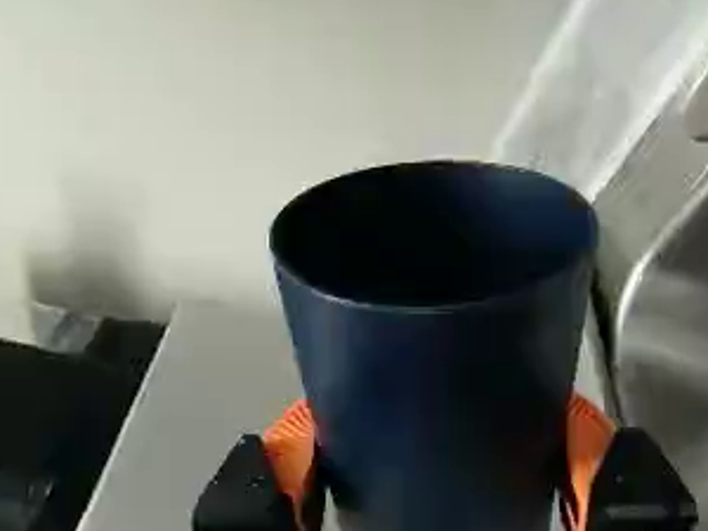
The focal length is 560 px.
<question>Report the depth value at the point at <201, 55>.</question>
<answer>~49.9cm</answer>
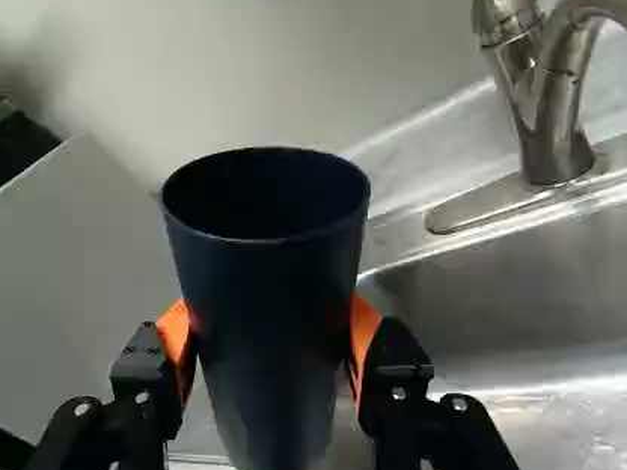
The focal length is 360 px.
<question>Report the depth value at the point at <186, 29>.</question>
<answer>~43.9cm</answer>
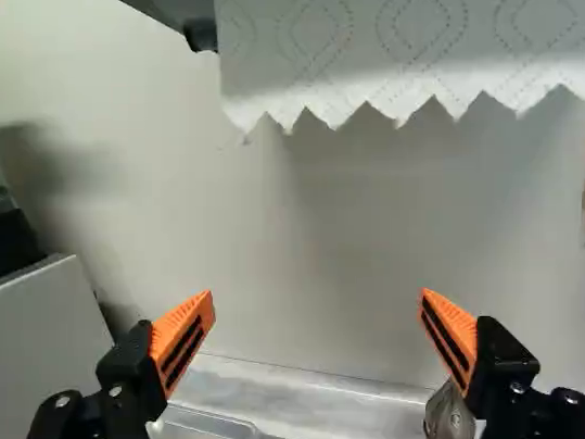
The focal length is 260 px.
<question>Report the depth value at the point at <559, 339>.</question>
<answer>~27.2cm</answer>
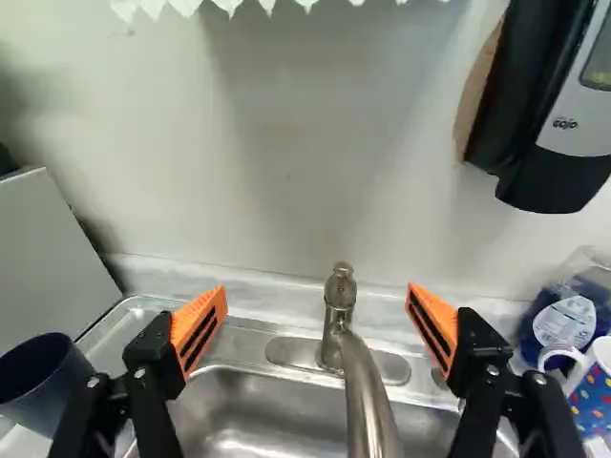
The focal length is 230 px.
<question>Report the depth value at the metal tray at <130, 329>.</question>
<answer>~48.1cm</answer>
